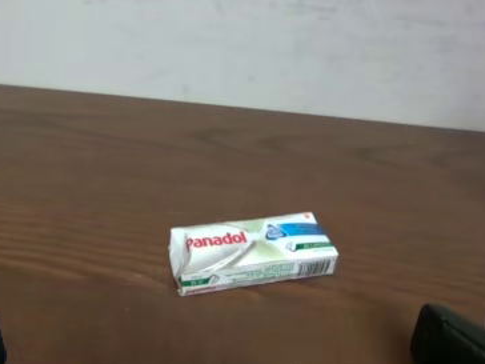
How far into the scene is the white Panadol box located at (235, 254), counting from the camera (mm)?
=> It's roughly 317 millimetres from the lens.
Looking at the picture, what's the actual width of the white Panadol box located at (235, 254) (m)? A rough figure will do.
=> Close to 0.05 metres.
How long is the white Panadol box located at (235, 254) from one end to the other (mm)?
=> Around 123 millimetres long.
